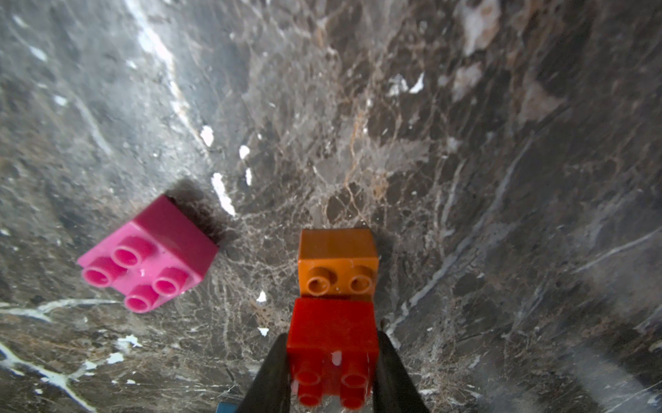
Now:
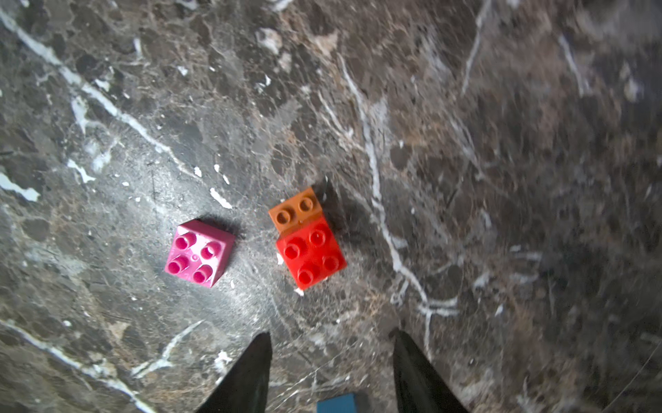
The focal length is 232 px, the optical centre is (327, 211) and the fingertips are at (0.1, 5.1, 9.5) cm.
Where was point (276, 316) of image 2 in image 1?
[220, 337]
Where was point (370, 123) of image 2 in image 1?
[476, 237]
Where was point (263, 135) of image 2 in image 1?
[345, 159]
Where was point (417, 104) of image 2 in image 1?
[534, 252]
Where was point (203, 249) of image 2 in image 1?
[161, 270]
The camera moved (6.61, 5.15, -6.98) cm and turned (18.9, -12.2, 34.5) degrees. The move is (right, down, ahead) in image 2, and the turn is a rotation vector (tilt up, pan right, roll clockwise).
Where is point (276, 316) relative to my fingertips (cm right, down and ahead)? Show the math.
Match in image 1: (220, 337)
Lens distortion: small
Corrected for the turn = (220, 337) rotated by (-18.9, 12.2, -34.5) degrees = (387, 490)
Disparity in y = 490 − 316 = 174 px
Pixels from centre = 490 − 211 = 279 px
Depth = (focal length × move down − pixels from centre × move ahead) ÷ disparity = (232 × 5.15 − 279 × (-6.98)) ÷ 174 = (1194.8 − (-1947.42)) ÷ 174 = 3142.22 ÷ 174 = 18.1 cm
Right of the camera ≈ -4.0 cm
Down from the camera ≈ 7.6 cm
Offset = (right, down, depth) − fingertips = (-4.0, 7.6, 18.1) − (0.1, 5.1, 9.5) = (-4.1, 2.5, 8.6) cm
Would the fingertips close on that exact spot? no
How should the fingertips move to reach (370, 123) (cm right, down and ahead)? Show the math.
Match in image 1: (476, 237)
Lens distortion: small
Corrected for the turn = (476, 237) rotated by (-18.9, 12.2, -34.5) degrees = (571, 197)
Disparity in x = 571 − 370 = 201 px
Pixels from centre = 571 − 327 = 244 px
Depth = (focal length × move right − pixels from centre × move ahead) ÷ disparity = (232 × 6.61 − 244 × (-6.98)) ÷ 201 = (1533.52 − (-1703.12)) ÷ 201 = 3236.64 ÷ 201 = 16.1 cm
Right of the camera ≈ 3.0 cm
Down from the camera ≈ -5.8 cm
Offset = (right, down, depth) − fingertips = (3.0, -5.8, 16.1) − (0.1, 5.1, 9.5) = (2.9, -10.9, 6.6) cm
Would the fingertips close on that exact spot? no
